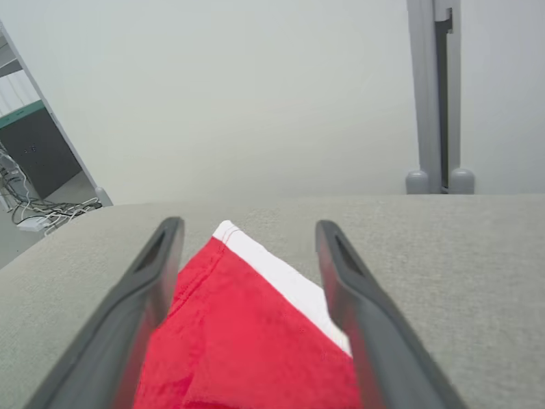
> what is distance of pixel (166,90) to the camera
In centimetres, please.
I'd estimate 76.7 cm.
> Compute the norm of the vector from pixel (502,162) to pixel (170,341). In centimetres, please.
My estimate is 60.0 cm.
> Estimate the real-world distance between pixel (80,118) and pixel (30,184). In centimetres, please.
Around 117.5 cm, point to point.
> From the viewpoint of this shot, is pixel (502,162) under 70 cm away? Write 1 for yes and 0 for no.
1
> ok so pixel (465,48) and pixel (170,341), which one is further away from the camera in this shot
Pixel (465,48).
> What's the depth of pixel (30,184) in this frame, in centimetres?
179.5 cm, roughly.
